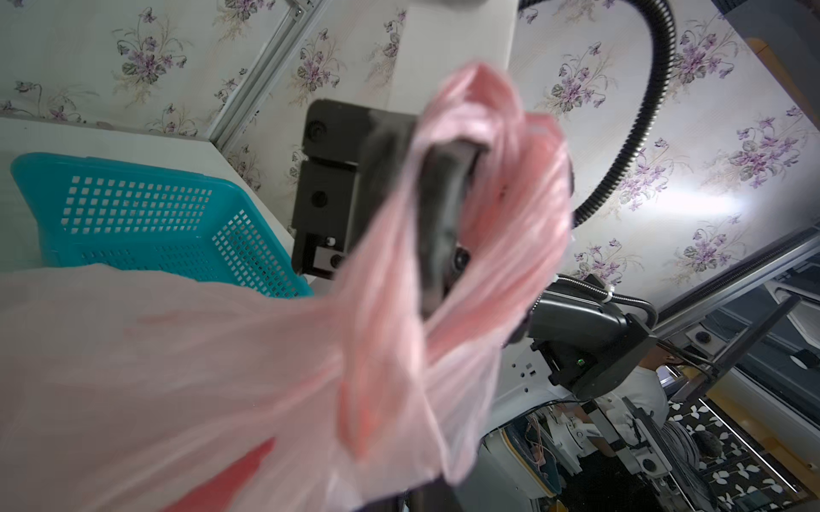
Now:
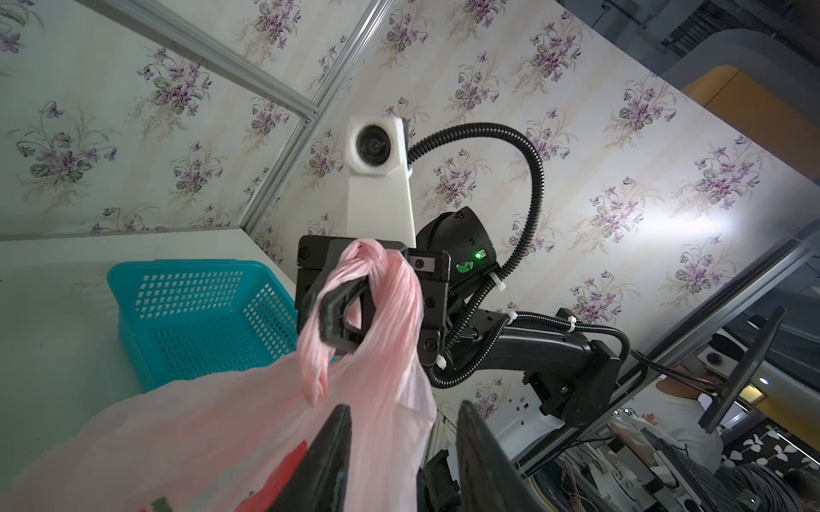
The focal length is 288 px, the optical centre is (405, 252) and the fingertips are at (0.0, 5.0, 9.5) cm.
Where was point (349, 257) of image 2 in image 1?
[456, 95]
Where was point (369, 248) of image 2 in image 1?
[496, 94]
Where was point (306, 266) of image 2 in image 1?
[315, 157]
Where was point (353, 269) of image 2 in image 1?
[476, 116]
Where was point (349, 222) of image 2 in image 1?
[396, 91]
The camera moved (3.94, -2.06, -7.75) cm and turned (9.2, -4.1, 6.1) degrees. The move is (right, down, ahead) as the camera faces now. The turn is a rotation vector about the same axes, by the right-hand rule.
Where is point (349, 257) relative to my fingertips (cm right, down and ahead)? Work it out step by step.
Match in image 1: (456, 95)
Lens distortion: small
Without the rotation = (456, 95) rotated by (-9.2, 4.1, -6.1) degrees = (459, 144)
Shift in y = 144 - 257 = -113 px
Pixels from centre = 144 - 252 = -108 px
Depth = (focal length * move down - pixels from centre * move ahead) / shift = (288 * (-2.06) - (-108) * (-7.75)) / (-113) = (-593.28 - 837) / (-113) = -1430.28 / (-113) = 12.7 cm
Right of the camera = (x - centre x) * depth / focal length = (349 - 405) * 12.7 / 288 = -2.5 cm
Down from the camera = (y - centre y) * depth / focal length = (257 - 252) * 12.7 / 288 = 0.2 cm
Offset = (right, down, depth) - fingertips = (-2.5, 0.2, 12.7) - (0.0, 5.0, 9.5) = (-2.5, -4.8, 3.2) cm
Between the fingers? no
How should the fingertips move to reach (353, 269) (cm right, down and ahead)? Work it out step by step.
Match in image 1: (476, 116)
Lens distortion: small
Without the rotation = (476, 116) rotated by (-9.2, 4.1, -6.1) degrees = (481, 160)
Shift in x = 481 - 353 = 128 px
Pixels from centre = 481 - 405 = 76 px
Depth = (focal length * move right - pixels from centre * move ahead) / shift = (288 * 3.94 - 76 * (-7.75)) / 128 = (1134.72 - (-589)) / 128 = 1723.72 / 128 = 13.5 cm
Right of the camera = (x - centre x) * depth / focal length = (353 - 405) * 13.5 / 288 = -2.4 cm
Down from the camera = (y - centre y) * depth / focal length = (269 - 252) * 13.5 / 288 = 0.8 cm
Offset = (right, down, depth) - fingertips = (-2.4, 0.8, 13.5) - (0.0, 5.0, 9.5) = (-2.4, -4.2, 4.0) cm
Between the fingers? no
